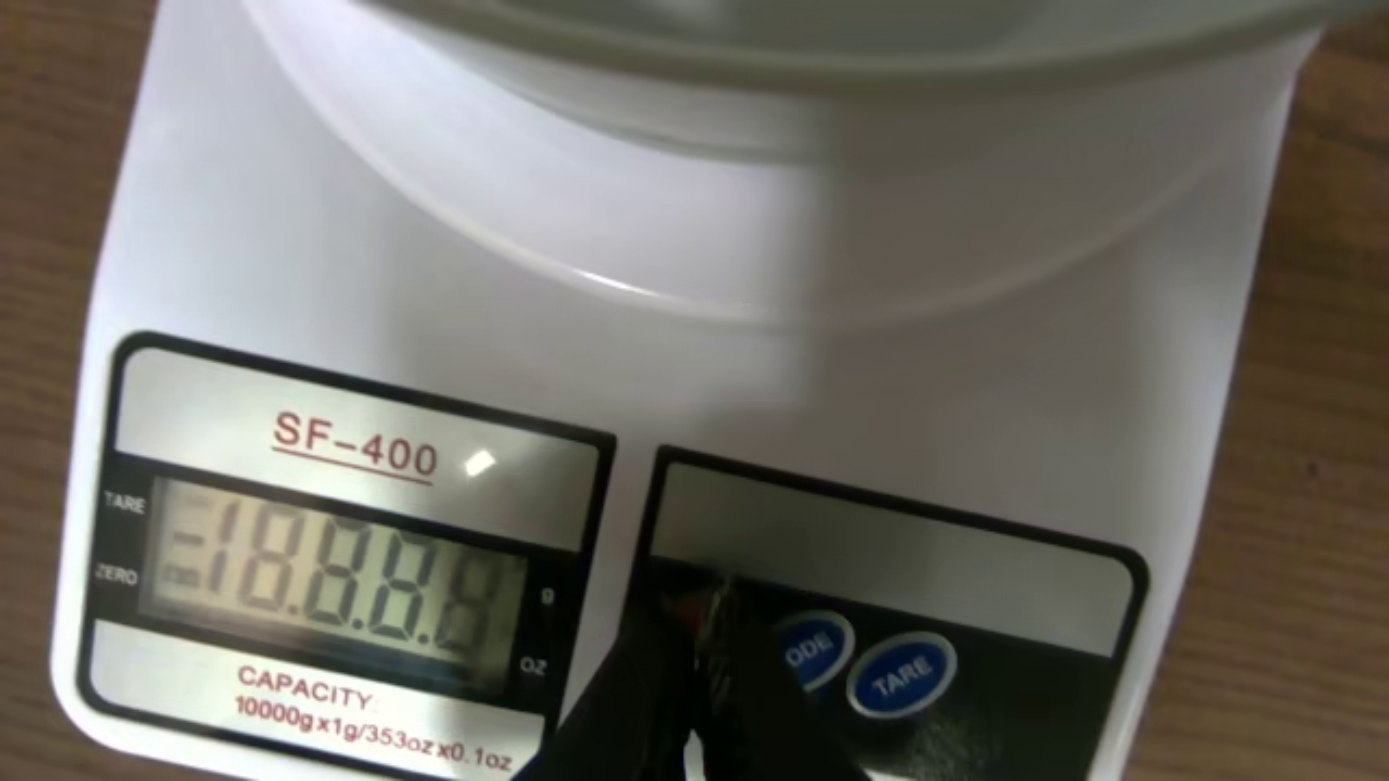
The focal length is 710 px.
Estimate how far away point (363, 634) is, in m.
0.098
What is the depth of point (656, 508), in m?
0.094
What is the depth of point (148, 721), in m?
0.100
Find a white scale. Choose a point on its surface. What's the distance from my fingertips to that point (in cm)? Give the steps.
Where the fingertips would meet: at (693, 640), depth ≈ 9.5 cm
White scale: at (402, 437), depth ≈ 9.5 cm
Forward = object depth − fingertip depth = 9.5 − 9.5 = 0.0 cm
Right of the fingertips ≈ -3.9 cm
Down from the fingertips ≈ -2.7 cm
Total distance = √(forward² + right² + down²) = √(0.0² + (-3.9)² + (-2.7)²) = 4.7 cm
